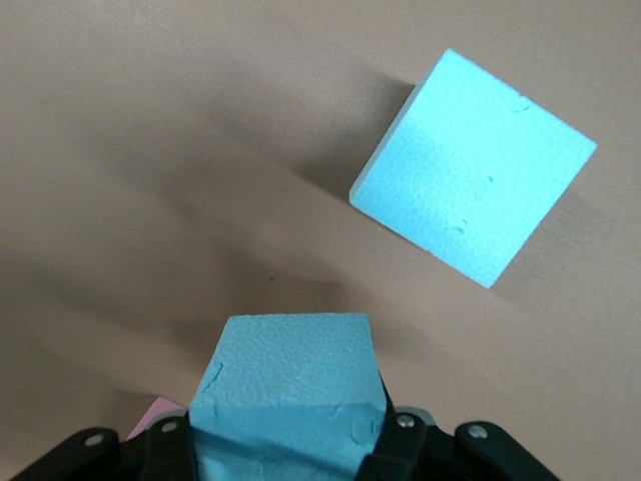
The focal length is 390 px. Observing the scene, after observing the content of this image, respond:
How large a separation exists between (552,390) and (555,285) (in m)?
0.059

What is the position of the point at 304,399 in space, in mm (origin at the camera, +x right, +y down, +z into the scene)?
(-5, 47, 115)

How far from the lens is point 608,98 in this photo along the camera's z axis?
176 mm

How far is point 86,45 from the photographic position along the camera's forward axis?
0.187 metres

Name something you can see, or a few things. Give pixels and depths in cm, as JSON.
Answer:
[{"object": "light blue block", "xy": [284, 400], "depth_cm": 11.5}]

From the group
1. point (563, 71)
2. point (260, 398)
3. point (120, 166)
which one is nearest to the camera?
point (260, 398)

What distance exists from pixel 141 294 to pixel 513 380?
8.13 inches

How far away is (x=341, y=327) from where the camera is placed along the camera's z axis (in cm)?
15.2

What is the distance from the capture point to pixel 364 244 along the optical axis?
0.648ft

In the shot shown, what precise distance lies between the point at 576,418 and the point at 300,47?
0.240 m

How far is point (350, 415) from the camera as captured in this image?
11.3cm

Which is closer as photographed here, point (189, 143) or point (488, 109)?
point (488, 109)

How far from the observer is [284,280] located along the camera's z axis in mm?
204

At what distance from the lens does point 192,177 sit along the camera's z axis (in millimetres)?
196

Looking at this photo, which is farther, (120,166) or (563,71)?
(120,166)

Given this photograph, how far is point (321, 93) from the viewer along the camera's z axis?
184 millimetres

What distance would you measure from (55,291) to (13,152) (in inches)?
2.99

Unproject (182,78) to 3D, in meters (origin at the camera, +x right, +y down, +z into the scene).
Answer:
(-0.068, -0.079, 0.187)
